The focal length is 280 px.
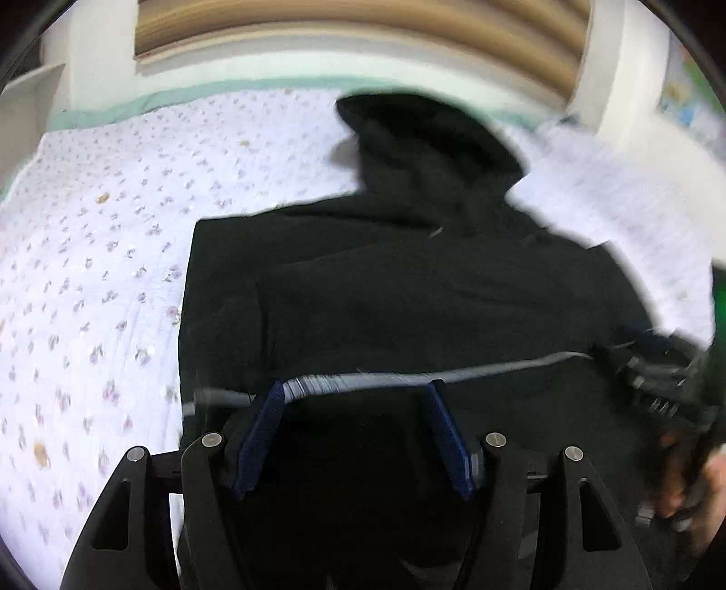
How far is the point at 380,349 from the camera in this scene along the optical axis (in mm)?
157

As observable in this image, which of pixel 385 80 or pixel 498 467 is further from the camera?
pixel 385 80

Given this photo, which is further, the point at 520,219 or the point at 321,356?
the point at 520,219

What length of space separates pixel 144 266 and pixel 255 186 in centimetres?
15.6

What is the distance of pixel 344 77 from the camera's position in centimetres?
57.3

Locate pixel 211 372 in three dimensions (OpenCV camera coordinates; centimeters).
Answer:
(-8.1, 3.4, 13.7)

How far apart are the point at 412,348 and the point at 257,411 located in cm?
9.6

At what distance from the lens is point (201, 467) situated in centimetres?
6.0

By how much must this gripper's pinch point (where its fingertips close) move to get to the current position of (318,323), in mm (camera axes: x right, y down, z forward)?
(-23, -27, 32)

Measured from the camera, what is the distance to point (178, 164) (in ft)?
0.982

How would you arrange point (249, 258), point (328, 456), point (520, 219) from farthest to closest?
point (520, 219), point (249, 258), point (328, 456)

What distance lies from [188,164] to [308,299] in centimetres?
31.6

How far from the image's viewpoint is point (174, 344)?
0.164 meters

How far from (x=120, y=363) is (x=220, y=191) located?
219mm

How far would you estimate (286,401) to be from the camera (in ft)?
0.417

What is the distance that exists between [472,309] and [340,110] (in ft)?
0.961

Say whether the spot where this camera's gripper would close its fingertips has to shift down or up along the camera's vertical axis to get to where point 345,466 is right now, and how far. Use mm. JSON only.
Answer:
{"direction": "down", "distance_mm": 36}

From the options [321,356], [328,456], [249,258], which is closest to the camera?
[328,456]

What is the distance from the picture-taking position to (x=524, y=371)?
0.527ft

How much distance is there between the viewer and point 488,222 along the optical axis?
11.27 inches

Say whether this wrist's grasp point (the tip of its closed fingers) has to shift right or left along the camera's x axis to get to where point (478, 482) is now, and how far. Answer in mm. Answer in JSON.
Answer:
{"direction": "right", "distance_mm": 34}

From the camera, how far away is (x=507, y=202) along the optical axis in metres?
0.319

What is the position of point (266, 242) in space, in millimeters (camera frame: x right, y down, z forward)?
(-70, -52, 203)

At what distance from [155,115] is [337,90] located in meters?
0.460

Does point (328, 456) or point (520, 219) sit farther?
point (520, 219)

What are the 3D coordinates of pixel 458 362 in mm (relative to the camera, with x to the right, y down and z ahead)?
(60, 31, 158)

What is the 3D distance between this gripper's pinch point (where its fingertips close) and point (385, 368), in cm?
2.4
